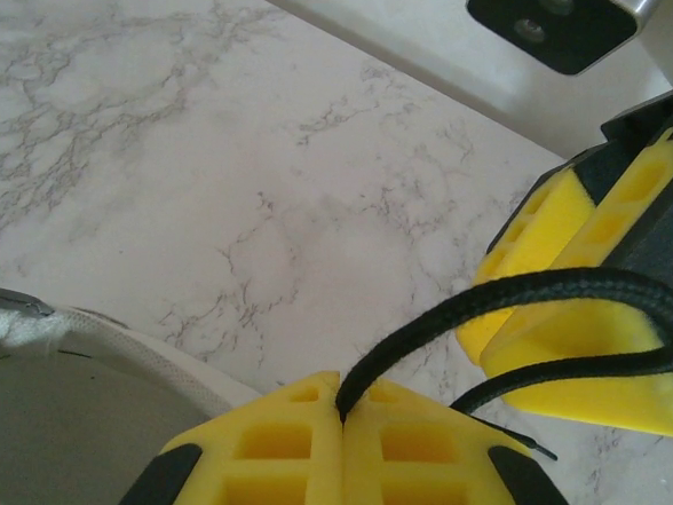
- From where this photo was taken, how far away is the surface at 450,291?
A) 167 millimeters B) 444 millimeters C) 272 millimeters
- C) 272 millimeters
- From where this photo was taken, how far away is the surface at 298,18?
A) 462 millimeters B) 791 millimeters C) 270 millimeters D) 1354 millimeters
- A) 462 millimeters
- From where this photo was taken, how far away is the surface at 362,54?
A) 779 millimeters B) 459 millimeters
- B) 459 millimeters
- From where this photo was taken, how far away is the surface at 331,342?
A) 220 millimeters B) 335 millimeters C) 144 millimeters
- A) 220 millimeters
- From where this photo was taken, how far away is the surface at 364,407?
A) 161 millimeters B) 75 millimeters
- B) 75 millimeters
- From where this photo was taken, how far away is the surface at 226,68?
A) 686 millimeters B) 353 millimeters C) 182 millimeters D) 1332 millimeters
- B) 353 millimeters
